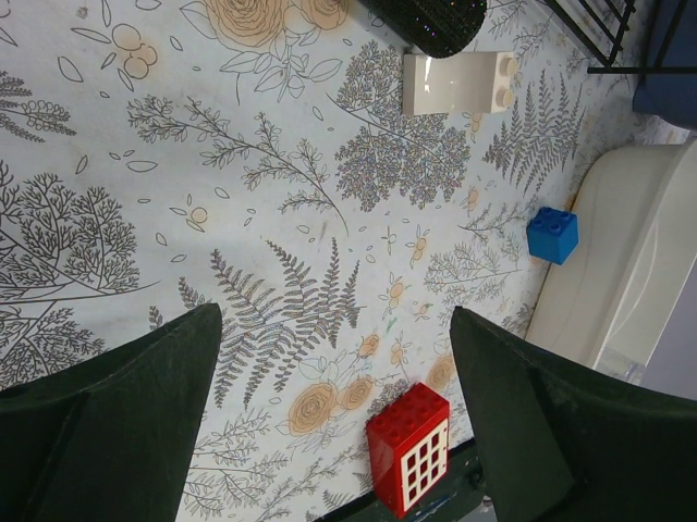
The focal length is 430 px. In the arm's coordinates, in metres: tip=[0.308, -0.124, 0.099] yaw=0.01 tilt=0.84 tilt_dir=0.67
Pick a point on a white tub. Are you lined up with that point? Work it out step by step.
White tub: at (606, 303)
Spot straight below the gripper: (227, 253)
Offset right in the image ≈ 0.334 m
Offset up in the image ≈ -0.113 m
Image right, in the arm's axes = (cos(yaw), sin(yaw)) = (cos(0.01), sin(0.01)) = (1.000, 0.010)
Image up, in the arm's axes = (-sin(yaw), cos(yaw)) = (-0.010, 1.000)
Move = offset right * image right + offset up * image up = 0.334 * (1.000, 0.010) + (-0.113) * (-0.010, 1.000) = (0.335, -0.110) m
New position = tip + move = (0.308, -0.124) + (0.335, -0.110) = (0.643, -0.234) m
Length of the move = sqrt(0.335^2 + (-0.110)^2) = 0.353 m
Lined up (within 0.02 m)? 0.353 >= 0.02, so no
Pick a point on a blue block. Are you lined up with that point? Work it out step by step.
Blue block: at (552, 231)
Spot straight below the gripper: (227, 253)
Offset right in the image ≈ 0.293 m
Offset up in the image ≈ -0.044 m (as if seen from straight overhead; perspective puts the point's pixel above the landing spot)
Image right, in the arm's axes = (cos(yaw), sin(yaw)) = (cos(0.01), sin(0.01)) = (1.000, 0.010)
Image up, in the arm's axes = (-sin(yaw), cos(yaw)) = (-0.010, 1.000)
Move = offset right * image right + offset up * image up = 0.293 * (1.000, 0.010) + (-0.044) * (-0.010, 1.000) = (0.293, -0.041) m
New position = tip + move = (0.308, -0.124) + (0.293, -0.041) = (0.601, -0.165) m
Length of the move = sqrt(0.293^2 + (-0.041)^2) = 0.296 m
Lined up (within 0.02 m)? 0.296 >= 0.02, so no
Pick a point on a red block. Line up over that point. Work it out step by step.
Red block: at (407, 435)
Spot straight below the gripper: (227, 253)
Offset right in the image ≈ 0.116 m
Offset up in the image ≈ -0.169 m
Image right, in the arm's axes = (cos(yaw), sin(yaw)) = (cos(0.01), sin(0.01)) = (1.000, 0.010)
Image up, in the arm's axes = (-sin(yaw), cos(yaw)) = (-0.010, 1.000)
Move = offset right * image right + offset up * image up = 0.116 * (1.000, 0.010) + (-0.169) * (-0.010, 1.000) = (0.118, -0.168) m
New position = tip + move = (0.308, -0.124) + (0.118, -0.168) = (0.426, -0.292) m
Length of the move = sqrt(0.118^2 + (-0.168)^2) = 0.205 m
Lined up before moving (within 0.02 m)? 0.205 >= 0.02, so no
